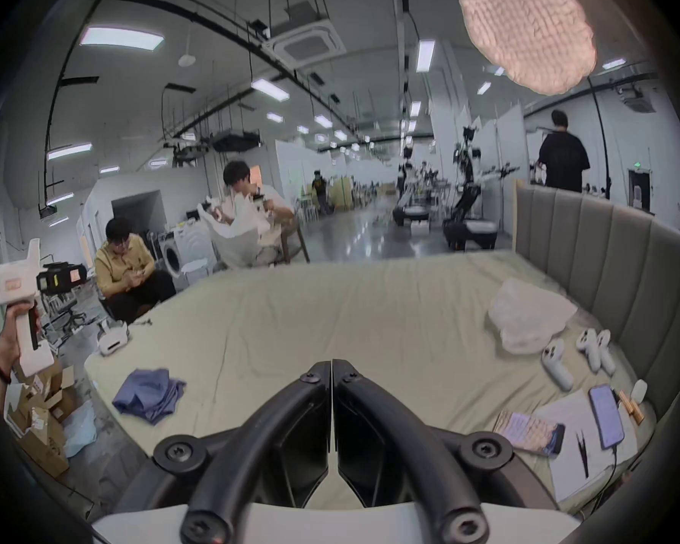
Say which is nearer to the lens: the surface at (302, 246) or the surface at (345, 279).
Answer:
The surface at (345, 279).
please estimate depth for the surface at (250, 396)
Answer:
42.2 centimeters.
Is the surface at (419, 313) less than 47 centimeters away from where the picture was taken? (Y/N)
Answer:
N.
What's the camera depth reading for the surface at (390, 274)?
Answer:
95.1 centimeters.
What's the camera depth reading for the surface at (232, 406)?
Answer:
39.1 centimeters.
